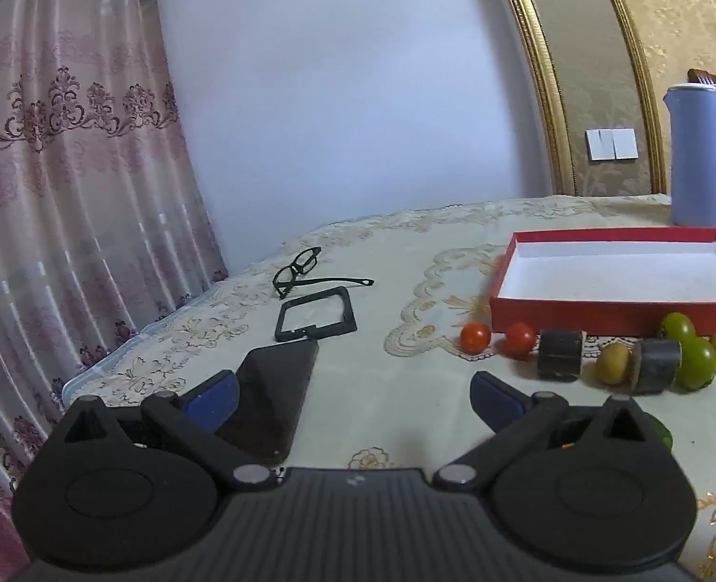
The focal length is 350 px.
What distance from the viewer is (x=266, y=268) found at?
26.89 inches

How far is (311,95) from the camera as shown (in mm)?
1008

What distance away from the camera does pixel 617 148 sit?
0.745m

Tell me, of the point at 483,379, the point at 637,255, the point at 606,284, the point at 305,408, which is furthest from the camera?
the point at 637,255

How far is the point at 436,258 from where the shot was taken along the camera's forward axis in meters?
0.498

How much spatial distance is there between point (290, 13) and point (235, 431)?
1234 mm

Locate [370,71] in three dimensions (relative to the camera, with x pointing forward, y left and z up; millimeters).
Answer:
(936, -41, 677)

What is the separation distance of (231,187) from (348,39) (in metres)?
0.673

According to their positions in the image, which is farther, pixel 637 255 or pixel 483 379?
pixel 637 255

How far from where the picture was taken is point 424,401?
0.786 ft

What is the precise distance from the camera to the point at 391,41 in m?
0.879

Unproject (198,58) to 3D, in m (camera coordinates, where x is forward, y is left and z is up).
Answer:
(1.017, 0.604, 0.881)

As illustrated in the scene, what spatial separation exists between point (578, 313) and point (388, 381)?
0.164 metres

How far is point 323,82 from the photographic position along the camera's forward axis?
0.981 metres

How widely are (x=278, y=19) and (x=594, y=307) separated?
1.243 meters

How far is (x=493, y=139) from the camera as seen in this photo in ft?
3.060

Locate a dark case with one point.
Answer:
(271, 399)

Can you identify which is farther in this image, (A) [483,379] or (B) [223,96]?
(B) [223,96]
